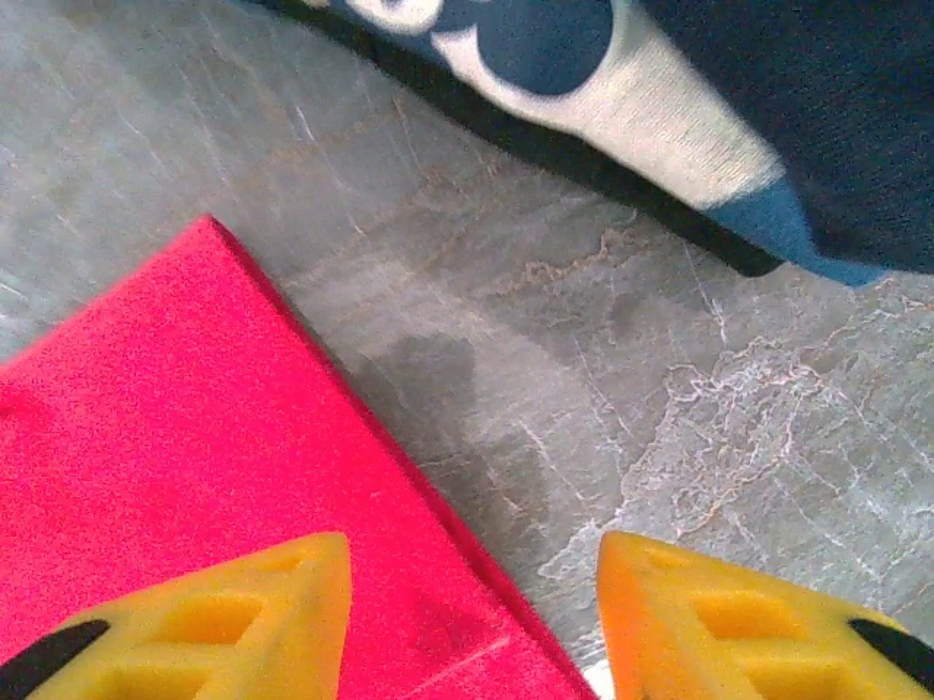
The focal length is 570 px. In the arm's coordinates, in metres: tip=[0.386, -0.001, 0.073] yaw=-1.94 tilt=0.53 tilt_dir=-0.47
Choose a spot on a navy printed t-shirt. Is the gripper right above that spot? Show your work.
Navy printed t-shirt: at (817, 131)
Going straight down, the gripper lands at: (462, 495)
Error right in the picture: about 0.046 m
Error up in the picture: about 0.063 m
Picture right, in the arm's axes = (cos(yaw), sin(yaw)) = (cos(-1.94), sin(-1.94)) = (-0.361, -0.933)
Picture up, in the arm's axes = (-sin(yaw), cos(yaw)) = (0.933, -0.361)
Move = error right * picture right + error up * picture up = 0.046 * (-0.361, -0.933) + 0.063 * (0.933, -0.361) = (0.042, -0.066) m
New position = tip + move = (0.386, -0.001) + (0.042, -0.066) = (0.428, -0.067) m
Distance to move = sqrt(0.042^2 + (-0.066)^2) = 0.078 m
Lined up (within 0.02 m)? 0.078 >= 0.02, so no
